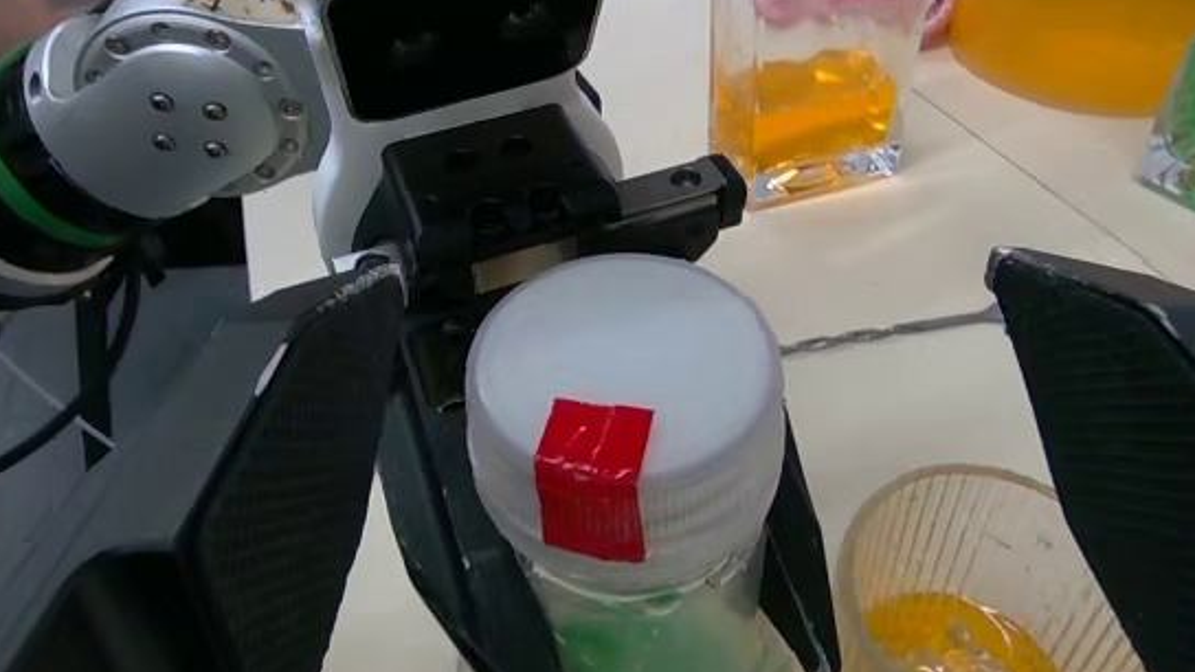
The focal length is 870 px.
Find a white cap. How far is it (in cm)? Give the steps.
Position in the image: (611, 352)
Edges: (626, 255), (626, 589)
Apparent size = 589 − 255 = 334 px
Actual size ≈ 3.9 cm
Depth = focal length × actual size / apparent size = 870 × 3.9 / 334 = 10.2 cm
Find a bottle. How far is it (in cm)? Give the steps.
Position in the image: (627, 422)
Edges: (493, 518), (769, 498)
Apparent size = √((769 − 493)² + (518 − 498)²) = 277 px
Actual size ≈ 3.0 cm
Depth = focal length × actual size / apparent size = 870 × 3.0 / 277 = 9.4 cm
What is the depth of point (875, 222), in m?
0.43
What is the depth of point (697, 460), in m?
0.08
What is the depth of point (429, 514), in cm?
12.2
